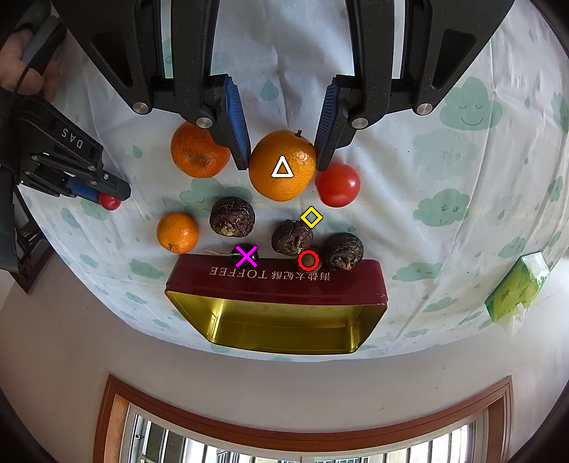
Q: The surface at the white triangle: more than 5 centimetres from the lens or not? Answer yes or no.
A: Yes.
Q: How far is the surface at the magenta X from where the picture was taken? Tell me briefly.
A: 20.1 centimetres.
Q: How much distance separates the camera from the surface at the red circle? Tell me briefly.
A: Depth: 19.1 centimetres.
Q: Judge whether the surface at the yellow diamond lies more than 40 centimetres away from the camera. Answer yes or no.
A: No.
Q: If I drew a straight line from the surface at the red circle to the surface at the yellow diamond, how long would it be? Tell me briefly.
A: Just about 3.8 centimetres.
